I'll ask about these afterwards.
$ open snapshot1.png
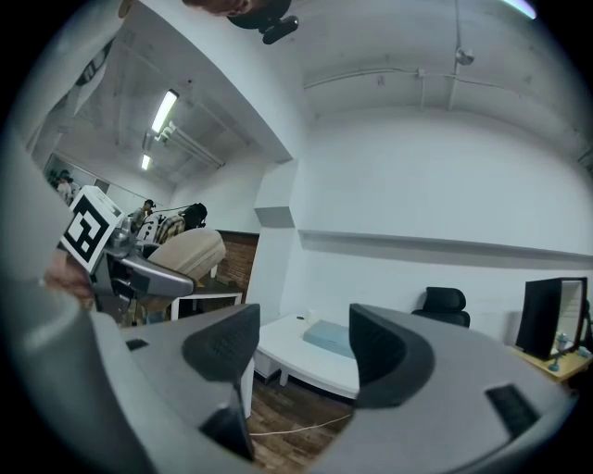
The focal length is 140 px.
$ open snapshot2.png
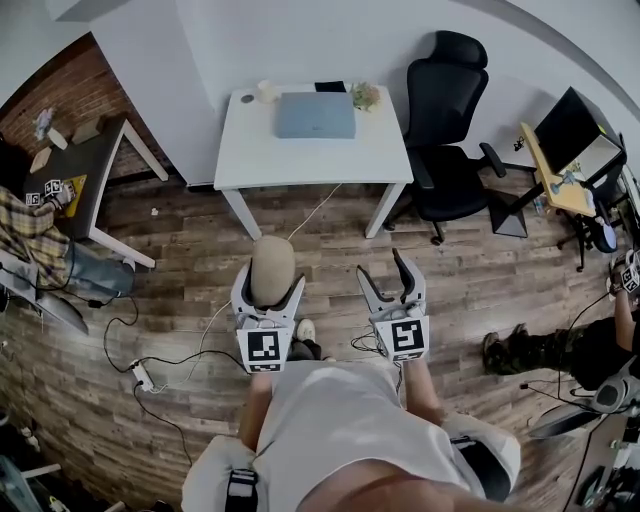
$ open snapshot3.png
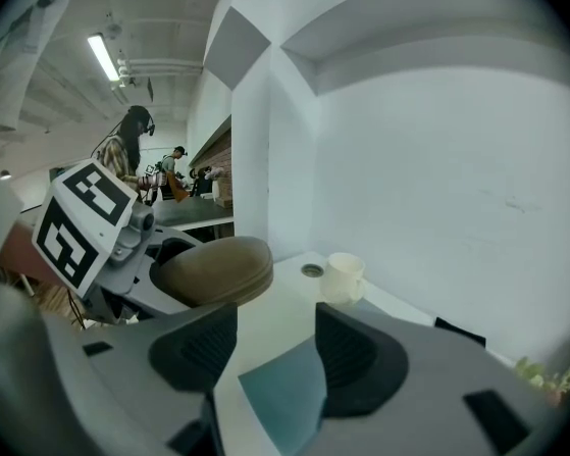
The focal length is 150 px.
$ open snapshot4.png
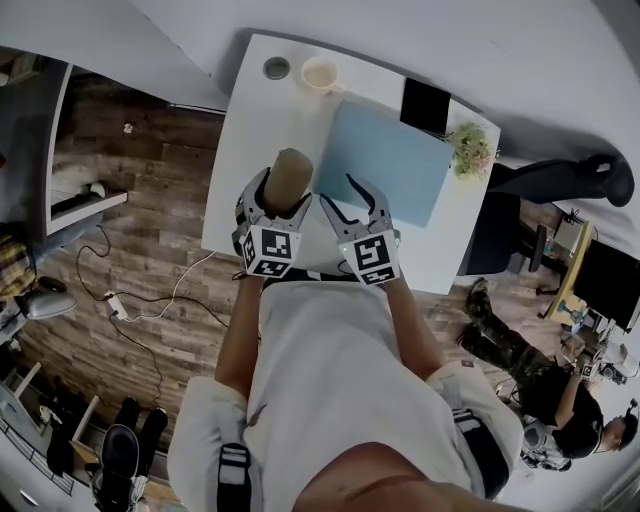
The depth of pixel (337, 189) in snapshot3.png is 50 cm.
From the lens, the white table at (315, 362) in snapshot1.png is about 48 cm away.
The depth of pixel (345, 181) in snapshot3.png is 47 cm.
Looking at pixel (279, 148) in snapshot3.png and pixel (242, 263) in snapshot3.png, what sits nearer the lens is pixel (242, 263) in snapshot3.png.
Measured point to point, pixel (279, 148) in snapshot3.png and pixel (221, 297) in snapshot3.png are 46 cm apart.
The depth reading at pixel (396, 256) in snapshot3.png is 38 cm.
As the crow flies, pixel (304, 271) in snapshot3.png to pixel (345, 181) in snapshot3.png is 31 cm.
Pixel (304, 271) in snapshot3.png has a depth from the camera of 46 cm.
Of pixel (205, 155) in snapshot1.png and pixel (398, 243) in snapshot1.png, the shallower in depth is pixel (398, 243) in snapshot1.png.
